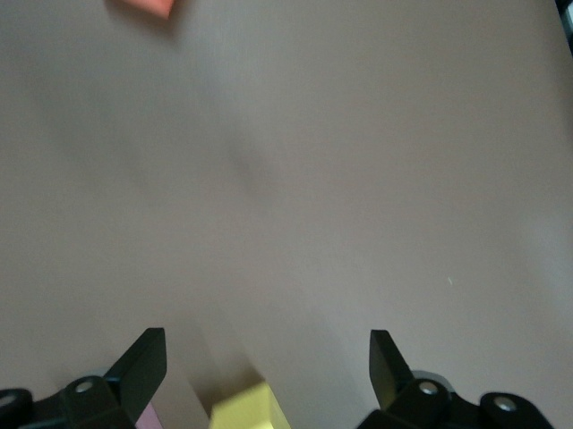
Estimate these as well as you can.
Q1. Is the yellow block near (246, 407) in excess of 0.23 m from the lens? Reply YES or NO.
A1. YES

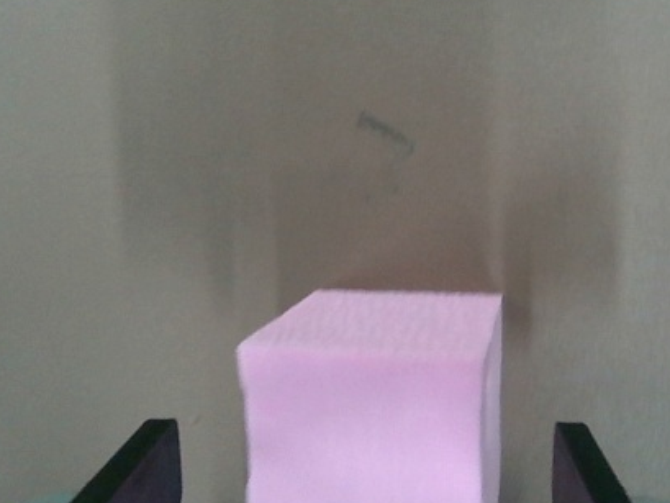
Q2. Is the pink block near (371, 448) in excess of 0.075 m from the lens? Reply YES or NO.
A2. YES

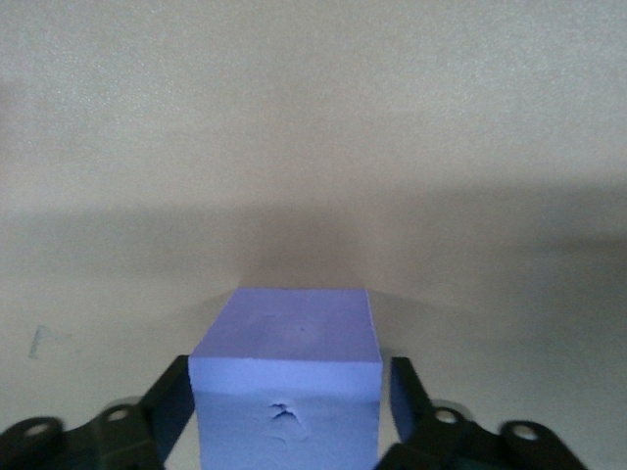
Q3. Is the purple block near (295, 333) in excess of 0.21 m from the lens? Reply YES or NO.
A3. NO

